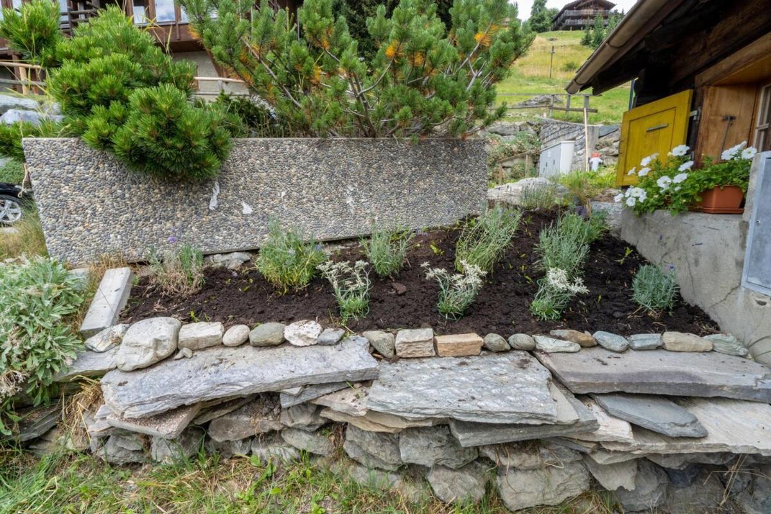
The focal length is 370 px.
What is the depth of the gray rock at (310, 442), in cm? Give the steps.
Edges: (281, 435), (334, 447)
True size ≈ 30.8 cm
Size in the image = sqrt((334 - 281)^2 + (447 - 435)^2) = 54 px
Distance = focal length * true size / size in the image = 370 * 30.8 / 54 = 211.0 cm
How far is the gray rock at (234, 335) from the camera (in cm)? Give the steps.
Edges: (223, 335), (249, 335)
True size ≈ 15.1 cm
Size in the image = 249 - 223 = 26 px
Distance = focal length * true size / size in the image = 370 * 15.1 / 26 = 214.9 cm
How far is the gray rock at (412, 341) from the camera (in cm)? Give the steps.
Edges: (394, 343), (434, 343)
True size ≈ 22.4 cm
Size in the image = 434 - 394 = 40 px
Distance = focal length * true size / size in the image = 370 * 22.4 / 40 = 207.2 cm
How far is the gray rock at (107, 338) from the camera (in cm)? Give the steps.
Edges: (87, 348), (129, 325)
True size ≈ 28.5 cm
Size in the image = sqrt((129 - 87)^2 + (348 - 325)^2) = 48 px
Distance = focal length * true size / size in the image = 370 * 28.5 / 48 = 219.7 cm
